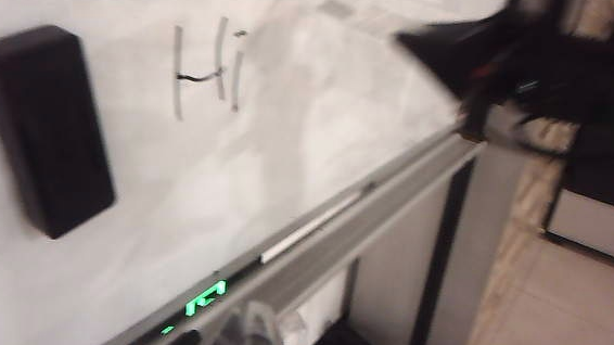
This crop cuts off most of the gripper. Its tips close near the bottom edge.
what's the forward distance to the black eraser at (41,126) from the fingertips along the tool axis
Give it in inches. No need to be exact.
Looks like 7in.

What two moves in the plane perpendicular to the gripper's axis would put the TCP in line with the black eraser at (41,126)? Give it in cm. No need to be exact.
Move the gripper 13cm to the left and 5cm down.

